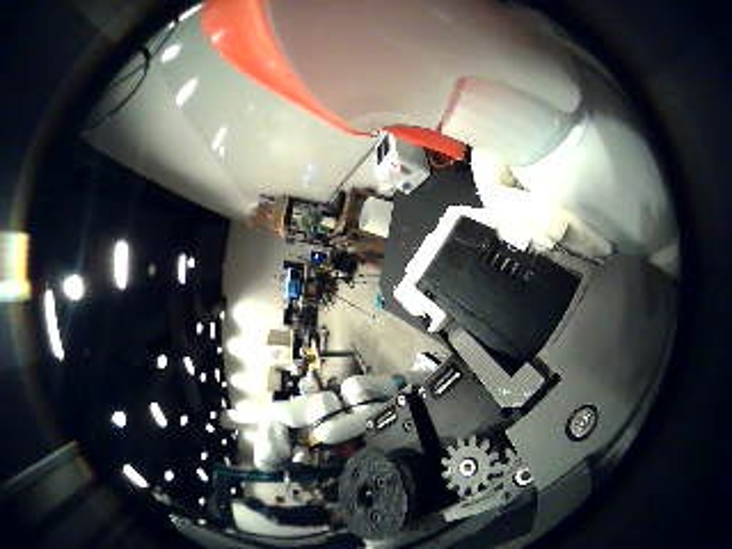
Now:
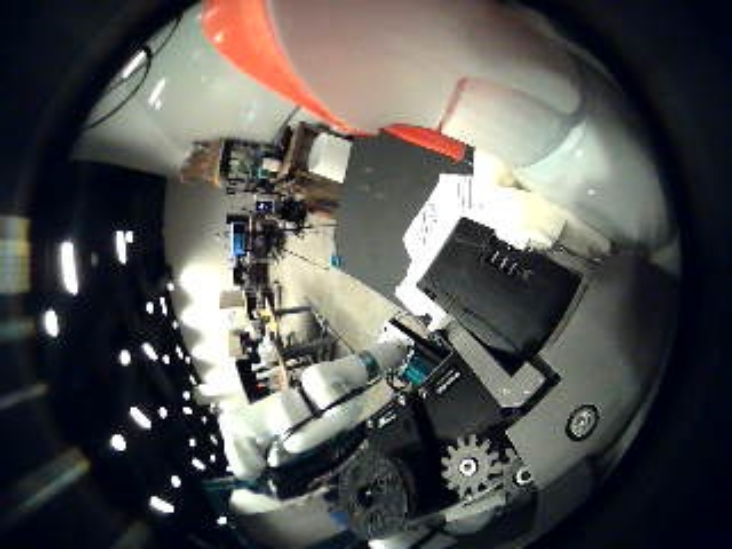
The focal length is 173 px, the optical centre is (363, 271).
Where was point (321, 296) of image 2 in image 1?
[365, 340]
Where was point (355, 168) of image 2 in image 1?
[395, 227]
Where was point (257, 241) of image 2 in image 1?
[310, 286]
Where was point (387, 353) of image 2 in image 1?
[415, 376]
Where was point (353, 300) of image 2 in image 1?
[396, 346]
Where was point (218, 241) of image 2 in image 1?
[274, 282]
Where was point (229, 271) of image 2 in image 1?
[281, 311]
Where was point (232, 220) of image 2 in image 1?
[289, 266]
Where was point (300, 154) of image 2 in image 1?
[353, 214]
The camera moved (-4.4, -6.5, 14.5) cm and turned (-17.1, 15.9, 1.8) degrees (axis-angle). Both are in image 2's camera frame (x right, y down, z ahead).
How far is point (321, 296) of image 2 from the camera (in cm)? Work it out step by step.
Match in image 1: (365, 340)
Lens distortion: small
With the camera's turn undone = (365, 340) rotated by (17.1, -15.9, -1.8) degrees = (318, 287)
Shift in y = 287 − 296 = -9 px, too small to triangulate
Depth ≈ 249.1 cm
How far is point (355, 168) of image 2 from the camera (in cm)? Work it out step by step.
Match in image 1: (395, 227)
Lens distortion: too large to triangulate
Depth ≈ 59.6 cm
